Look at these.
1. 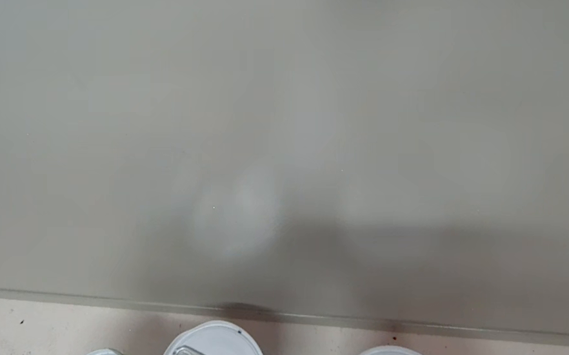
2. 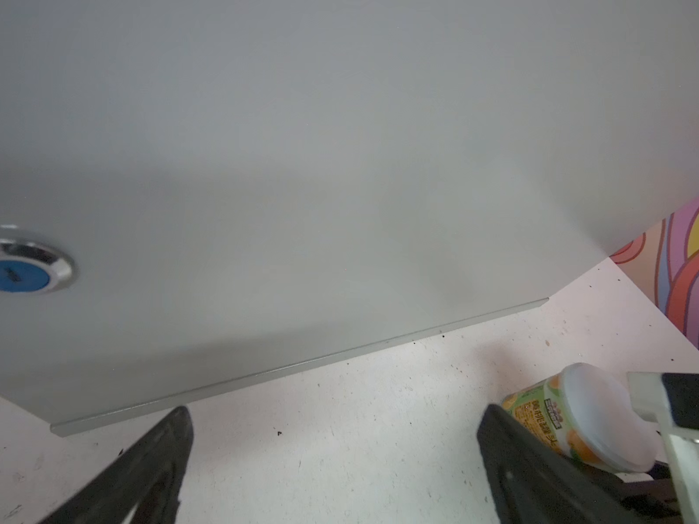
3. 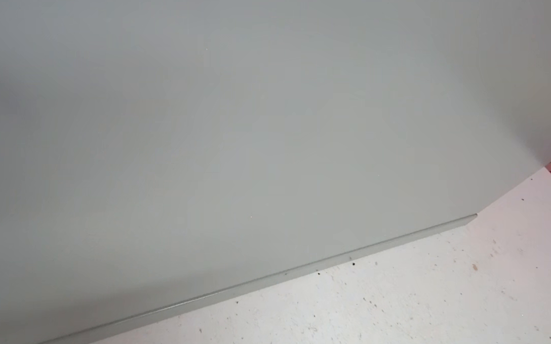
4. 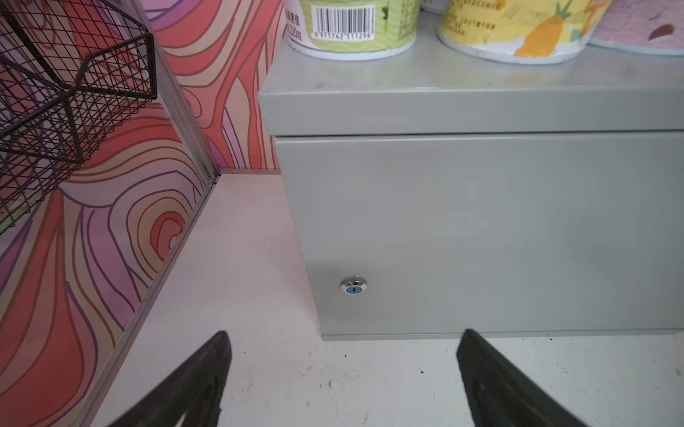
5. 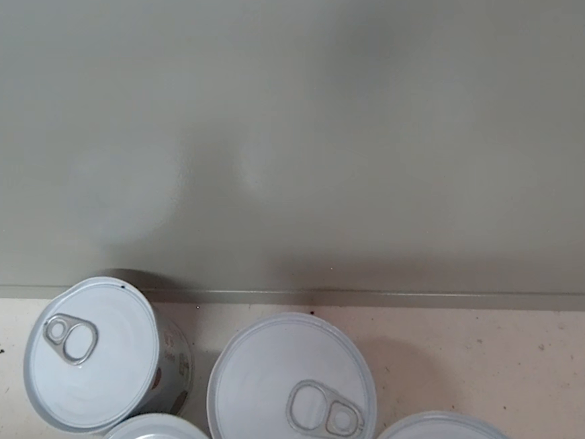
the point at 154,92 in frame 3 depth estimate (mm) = 85
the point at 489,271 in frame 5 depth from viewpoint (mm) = 228
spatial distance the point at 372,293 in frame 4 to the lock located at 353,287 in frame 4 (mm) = 28
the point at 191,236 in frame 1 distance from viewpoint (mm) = 227
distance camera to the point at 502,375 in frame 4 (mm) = 70
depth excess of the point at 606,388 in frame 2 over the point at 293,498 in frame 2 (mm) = 46
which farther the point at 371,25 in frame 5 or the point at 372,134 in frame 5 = point at 372,134 in frame 5
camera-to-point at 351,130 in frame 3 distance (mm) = 135
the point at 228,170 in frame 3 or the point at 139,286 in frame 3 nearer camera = point at 228,170 in frame 3
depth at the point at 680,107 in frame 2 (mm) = 145
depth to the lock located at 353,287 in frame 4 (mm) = 228
